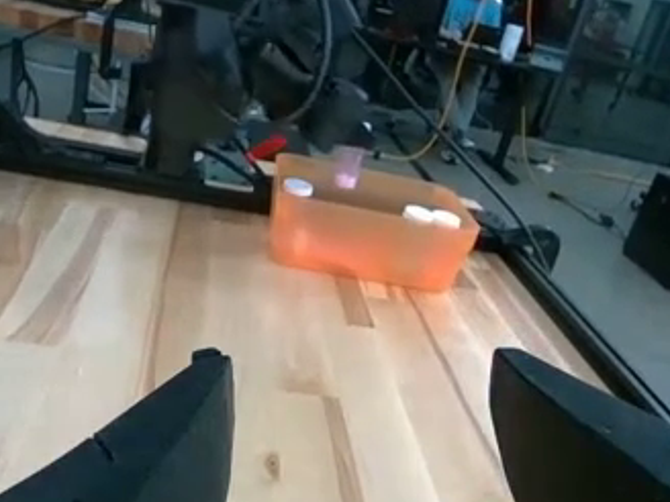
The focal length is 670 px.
- In camera-relative terms, what left/right, up/down and forward/back movement carries the white cap seen at [299, 186] to the position of the orange bin seen at [344, 233]? Round it.
- Right by 4 centimetres, down by 4 centimetres and back by 1 centimetre.
- In this gripper camera view, is the orange bin seen at [344, 233] too wide to fit between fingers that open to 44 centimetres? (Y/N)
- N.
